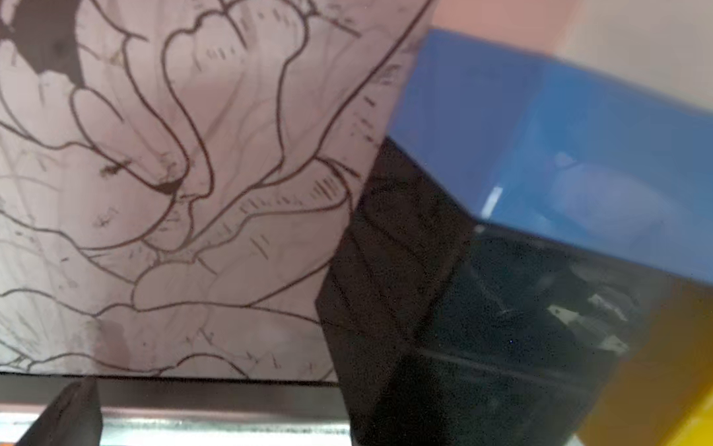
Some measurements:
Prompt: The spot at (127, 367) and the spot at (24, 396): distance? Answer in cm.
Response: 2.5 centimeters

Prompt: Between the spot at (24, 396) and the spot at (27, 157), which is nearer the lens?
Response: the spot at (27, 157)

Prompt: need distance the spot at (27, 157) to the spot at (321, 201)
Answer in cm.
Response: 5.8 centimeters

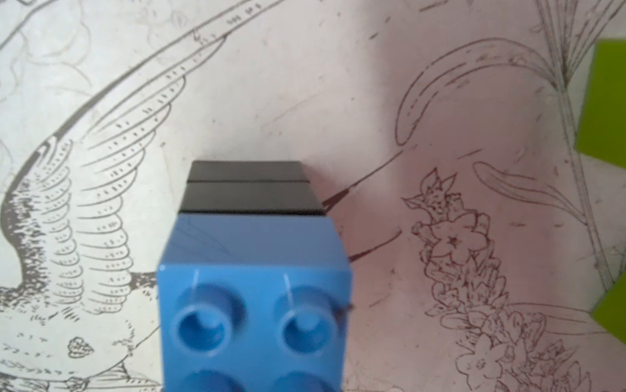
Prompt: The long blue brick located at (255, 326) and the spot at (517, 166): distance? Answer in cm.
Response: 10.6 centimeters

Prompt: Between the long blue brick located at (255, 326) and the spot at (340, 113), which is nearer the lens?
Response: the long blue brick located at (255, 326)

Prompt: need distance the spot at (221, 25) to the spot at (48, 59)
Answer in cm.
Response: 4.7 centimeters

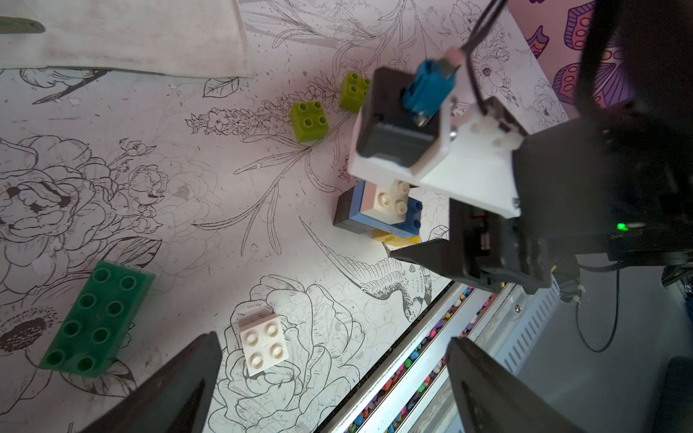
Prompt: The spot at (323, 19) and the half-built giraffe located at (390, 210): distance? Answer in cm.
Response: 25.7 centimeters

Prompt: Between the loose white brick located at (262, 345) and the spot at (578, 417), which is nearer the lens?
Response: the loose white brick located at (262, 345)

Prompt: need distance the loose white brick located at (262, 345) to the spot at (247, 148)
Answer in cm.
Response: 16.4 centimeters

